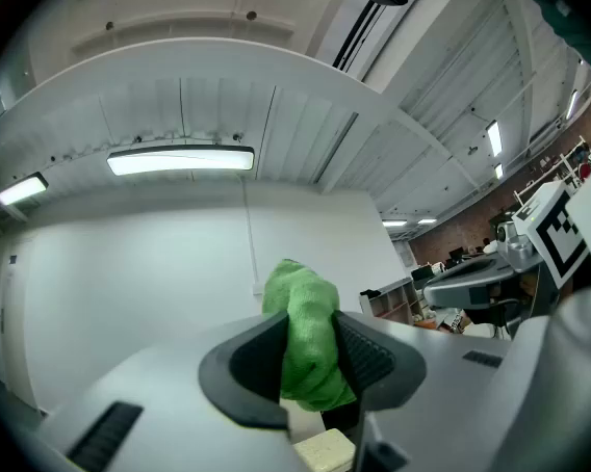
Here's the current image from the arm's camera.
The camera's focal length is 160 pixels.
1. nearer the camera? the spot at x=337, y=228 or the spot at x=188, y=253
The spot at x=188, y=253.
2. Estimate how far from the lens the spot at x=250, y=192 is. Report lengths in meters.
1.61 meters.
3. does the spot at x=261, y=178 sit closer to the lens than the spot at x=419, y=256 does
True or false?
True.
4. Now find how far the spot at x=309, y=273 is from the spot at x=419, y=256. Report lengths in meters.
6.94 meters.
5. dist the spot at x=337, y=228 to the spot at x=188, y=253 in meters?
1.52 meters.
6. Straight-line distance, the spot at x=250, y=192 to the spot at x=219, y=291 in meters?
1.02 meters.
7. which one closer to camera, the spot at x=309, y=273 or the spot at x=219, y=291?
The spot at x=309, y=273.
